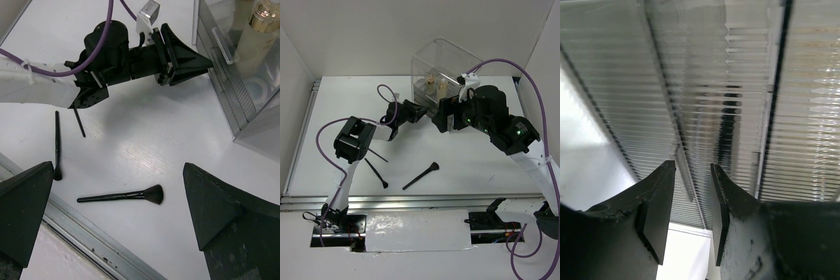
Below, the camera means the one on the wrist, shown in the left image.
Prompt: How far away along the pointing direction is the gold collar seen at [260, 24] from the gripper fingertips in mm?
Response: 201 millimeters

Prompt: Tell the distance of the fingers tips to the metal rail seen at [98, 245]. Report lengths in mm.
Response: 402 millimeters

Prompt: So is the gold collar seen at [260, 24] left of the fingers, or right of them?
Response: right

